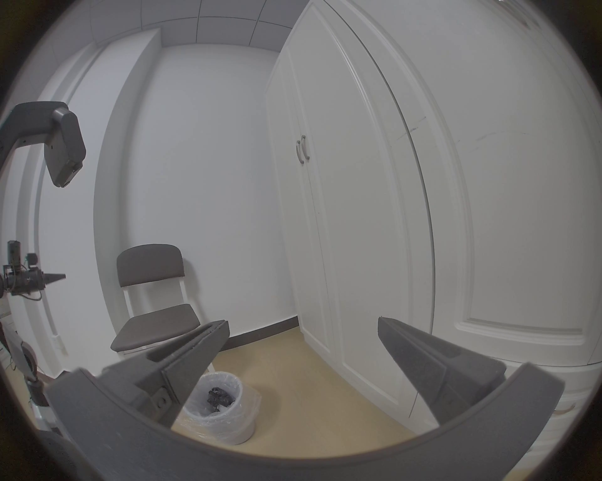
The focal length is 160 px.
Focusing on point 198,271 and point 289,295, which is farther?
point 289,295

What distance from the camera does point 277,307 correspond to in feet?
3.800

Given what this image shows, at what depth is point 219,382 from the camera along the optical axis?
1.533 feet

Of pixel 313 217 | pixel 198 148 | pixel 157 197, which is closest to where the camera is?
pixel 313 217

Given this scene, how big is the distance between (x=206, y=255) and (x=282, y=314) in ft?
2.297

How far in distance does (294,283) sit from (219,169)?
911mm

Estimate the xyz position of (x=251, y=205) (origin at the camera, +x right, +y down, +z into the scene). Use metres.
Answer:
(-0.348, -0.251, 1.097)

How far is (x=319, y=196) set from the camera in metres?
0.565

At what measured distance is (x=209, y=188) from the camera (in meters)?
0.972

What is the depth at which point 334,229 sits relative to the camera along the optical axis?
1.731ft

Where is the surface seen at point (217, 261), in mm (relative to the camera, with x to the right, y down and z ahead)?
(-547, 134, 989)

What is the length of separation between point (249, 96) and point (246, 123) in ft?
1.074

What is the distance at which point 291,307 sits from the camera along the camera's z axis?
120.8 cm

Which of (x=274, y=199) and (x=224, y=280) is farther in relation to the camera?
(x=274, y=199)

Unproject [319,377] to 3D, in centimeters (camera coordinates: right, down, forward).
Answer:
(9.1, 69.0, 67.2)

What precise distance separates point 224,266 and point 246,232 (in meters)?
0.268

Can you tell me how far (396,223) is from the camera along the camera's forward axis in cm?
32.3

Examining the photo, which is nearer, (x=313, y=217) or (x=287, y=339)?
(x=313, y=217)

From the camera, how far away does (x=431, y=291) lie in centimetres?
26.5

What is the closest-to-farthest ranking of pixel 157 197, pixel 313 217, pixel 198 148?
pixel 313 217
pixel 157 197
pixel 198 148

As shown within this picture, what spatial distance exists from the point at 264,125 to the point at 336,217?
3.794 ft

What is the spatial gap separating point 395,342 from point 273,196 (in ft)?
3.910

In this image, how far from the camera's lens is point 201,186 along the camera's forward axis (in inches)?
37.20
